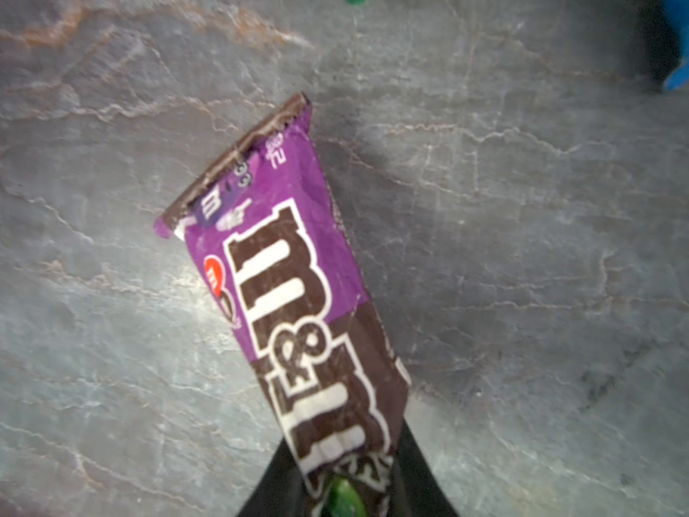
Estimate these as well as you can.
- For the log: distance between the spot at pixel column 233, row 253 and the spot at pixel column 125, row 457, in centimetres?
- approximately 14.2 centimetres
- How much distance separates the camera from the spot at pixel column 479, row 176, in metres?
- approximately 0.102 metres
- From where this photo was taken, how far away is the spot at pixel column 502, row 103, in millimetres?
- approximately 97 millimetres
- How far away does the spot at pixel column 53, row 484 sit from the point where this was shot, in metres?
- approximately 0.156 metres
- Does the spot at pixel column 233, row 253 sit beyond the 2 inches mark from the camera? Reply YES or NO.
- YES
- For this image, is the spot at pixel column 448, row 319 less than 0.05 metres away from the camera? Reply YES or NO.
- NO
